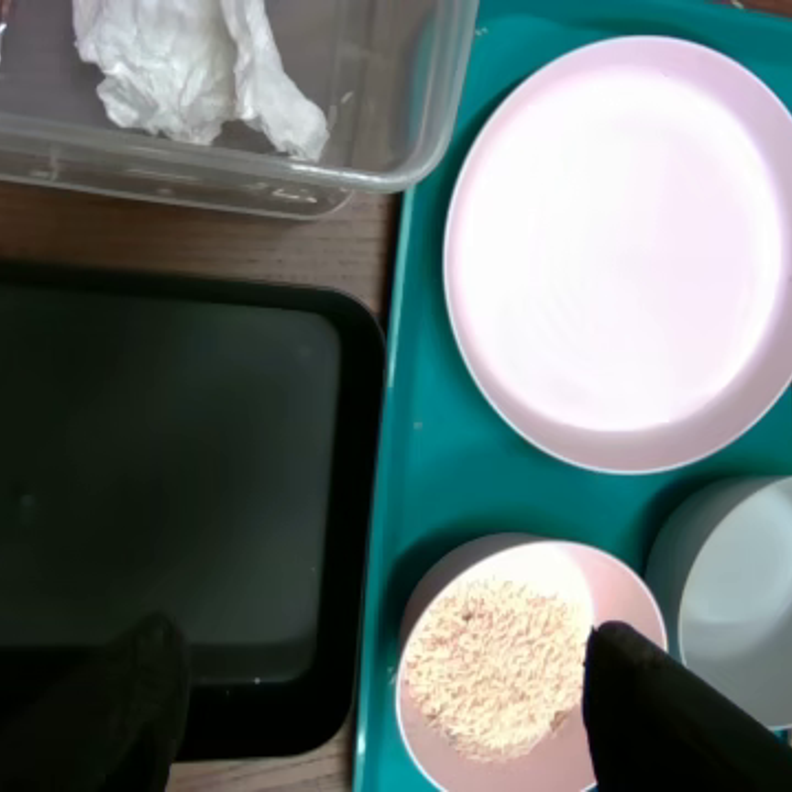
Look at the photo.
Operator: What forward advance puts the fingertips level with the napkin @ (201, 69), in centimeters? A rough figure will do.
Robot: 20 cm from the fingertips.
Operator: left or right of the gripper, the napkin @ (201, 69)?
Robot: That's left.
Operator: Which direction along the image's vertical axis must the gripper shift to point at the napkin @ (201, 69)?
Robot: Shift up, then it points at the napkin @ (201, 69).
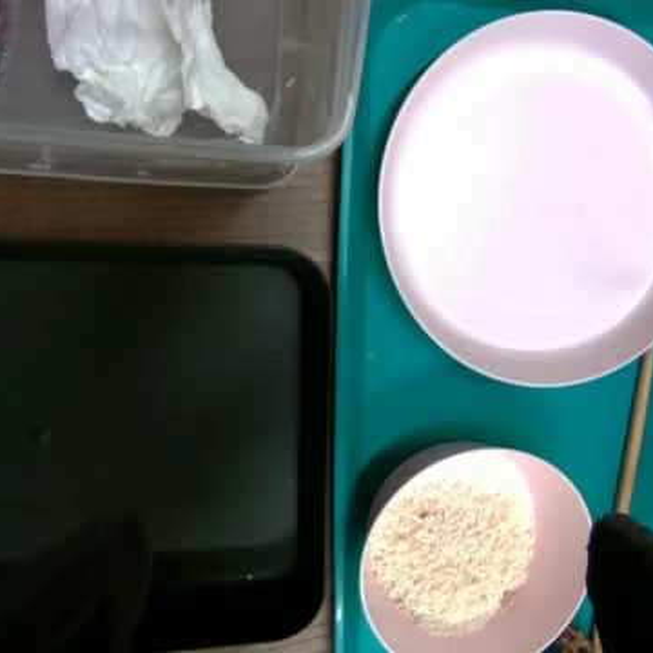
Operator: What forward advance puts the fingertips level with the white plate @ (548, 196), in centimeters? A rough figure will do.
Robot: 24 cm from the fingertips.
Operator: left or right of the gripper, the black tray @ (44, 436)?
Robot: That's left.
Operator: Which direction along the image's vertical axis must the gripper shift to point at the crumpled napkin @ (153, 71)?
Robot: Shift up, then it points at the crumpled napkin @ (153, 71).
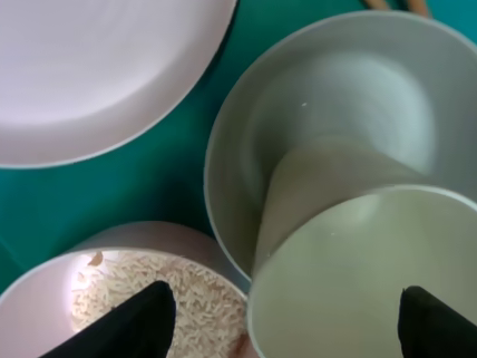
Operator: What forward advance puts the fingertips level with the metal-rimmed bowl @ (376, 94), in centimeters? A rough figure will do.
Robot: 9 cm from the fingertips.
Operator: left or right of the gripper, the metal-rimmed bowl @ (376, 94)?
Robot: That's right.
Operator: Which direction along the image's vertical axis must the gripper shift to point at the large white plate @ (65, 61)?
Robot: Shift up, then it points at the large white plate @ (65, 61).
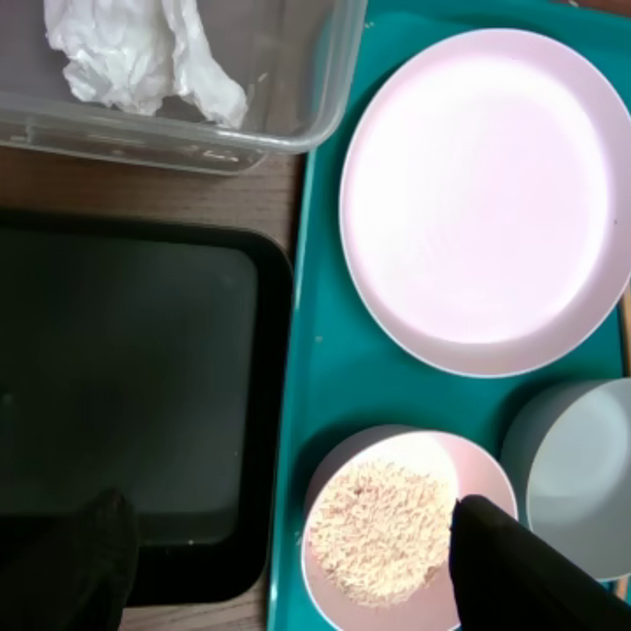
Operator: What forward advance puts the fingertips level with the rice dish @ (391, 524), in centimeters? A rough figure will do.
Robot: 17 cm from the fingertips.
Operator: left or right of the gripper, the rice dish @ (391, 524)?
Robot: That's right.
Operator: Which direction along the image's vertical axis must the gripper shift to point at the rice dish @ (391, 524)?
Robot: Shift down, then it points at the rice dish @ (391, 524).
